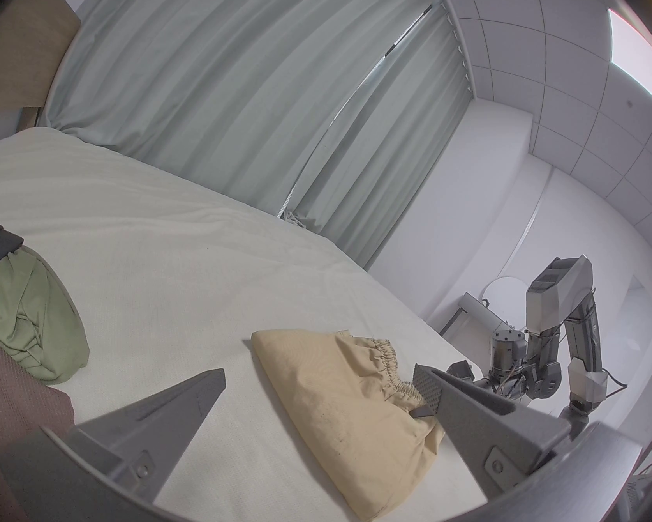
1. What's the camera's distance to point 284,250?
719 millimetres
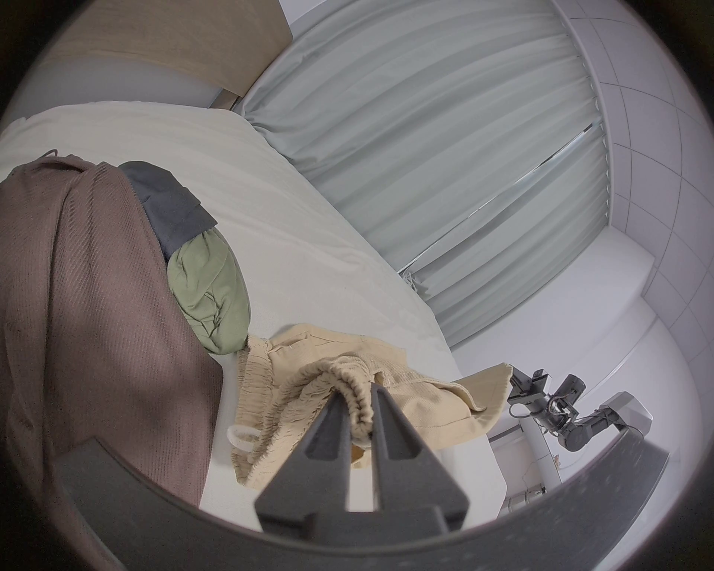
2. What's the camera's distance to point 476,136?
827 millimetres
